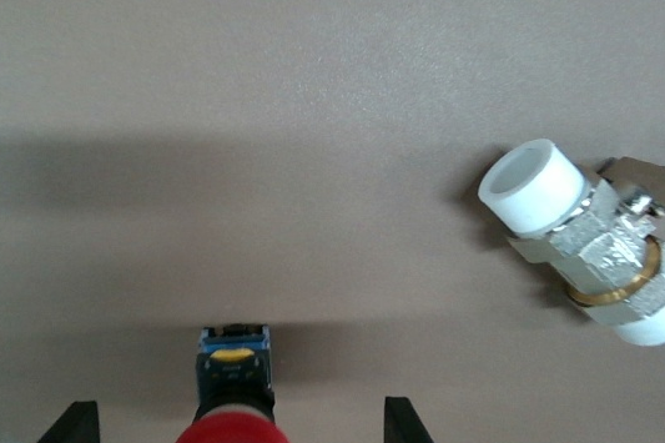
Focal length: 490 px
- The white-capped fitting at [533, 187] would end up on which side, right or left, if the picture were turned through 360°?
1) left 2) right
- 2
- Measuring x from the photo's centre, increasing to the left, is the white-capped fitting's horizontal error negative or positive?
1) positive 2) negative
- 2
